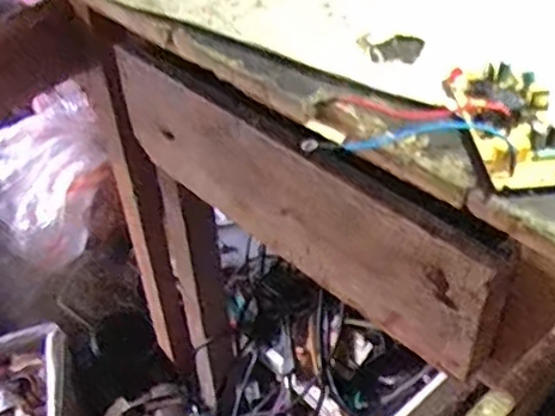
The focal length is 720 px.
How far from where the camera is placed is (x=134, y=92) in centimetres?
69.4

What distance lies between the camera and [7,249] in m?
1.194

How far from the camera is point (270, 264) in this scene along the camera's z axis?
101.9 cm

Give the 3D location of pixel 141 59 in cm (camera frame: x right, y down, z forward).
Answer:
(-12.1, -13.2, 63.9)

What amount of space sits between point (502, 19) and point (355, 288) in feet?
0.743

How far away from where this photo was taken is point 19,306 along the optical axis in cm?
121.0

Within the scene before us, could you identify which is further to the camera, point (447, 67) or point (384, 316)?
point (384, 316)

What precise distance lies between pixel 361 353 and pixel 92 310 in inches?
21.71

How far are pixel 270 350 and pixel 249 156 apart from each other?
1.488 feet

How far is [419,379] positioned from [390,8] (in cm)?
49.7

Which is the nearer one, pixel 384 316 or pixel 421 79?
pixel 421 79

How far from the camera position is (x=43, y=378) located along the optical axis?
104.9 cm

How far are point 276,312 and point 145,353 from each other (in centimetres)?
31.5

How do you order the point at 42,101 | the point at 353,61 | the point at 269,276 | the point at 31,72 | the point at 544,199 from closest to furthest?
1. the point at 544,199
2. the point at 353,61
3. the point at 31,72
4. the point at 269,276
5. the point at 42,101

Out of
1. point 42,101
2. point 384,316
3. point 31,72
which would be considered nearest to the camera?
point 384,316

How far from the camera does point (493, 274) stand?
460mm

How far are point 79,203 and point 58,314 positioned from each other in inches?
7.67

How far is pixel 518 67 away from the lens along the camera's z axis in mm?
443

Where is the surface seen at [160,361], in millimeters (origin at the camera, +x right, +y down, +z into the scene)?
(-198, 261, 1222)

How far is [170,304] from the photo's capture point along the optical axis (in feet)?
3.797

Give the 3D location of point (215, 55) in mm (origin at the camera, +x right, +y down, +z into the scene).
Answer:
(-43, -106, 500)

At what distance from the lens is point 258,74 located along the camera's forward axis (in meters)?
0.492
